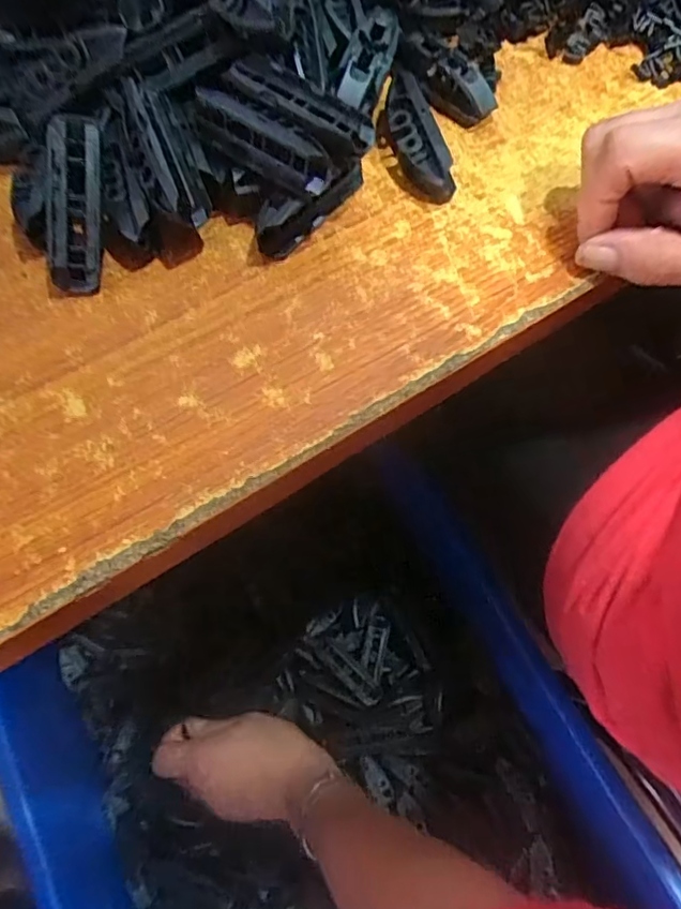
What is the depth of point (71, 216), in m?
0.269
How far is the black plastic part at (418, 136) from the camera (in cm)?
30.6
